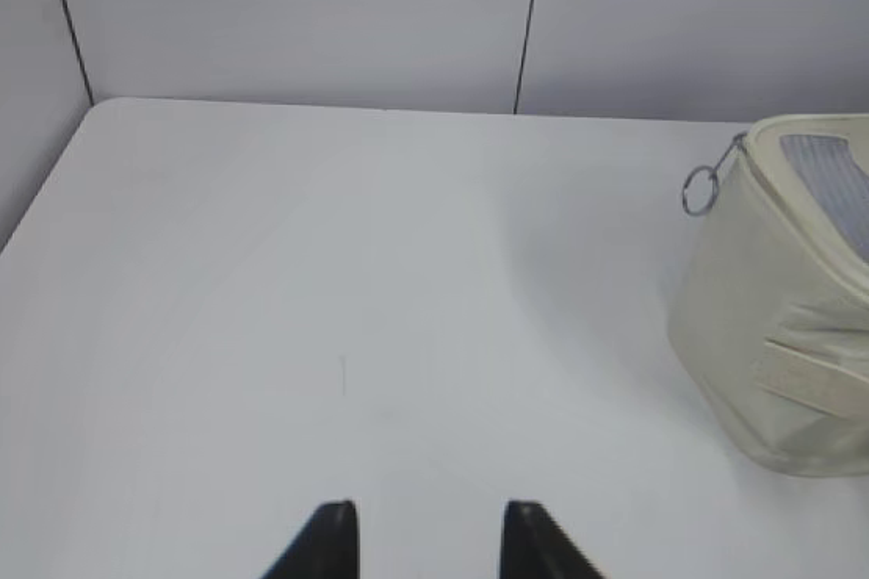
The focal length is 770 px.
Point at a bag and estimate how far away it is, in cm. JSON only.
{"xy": [804, 324], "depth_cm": 36.4}
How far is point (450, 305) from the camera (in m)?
0.513
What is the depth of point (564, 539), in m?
0.104
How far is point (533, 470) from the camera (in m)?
0.423
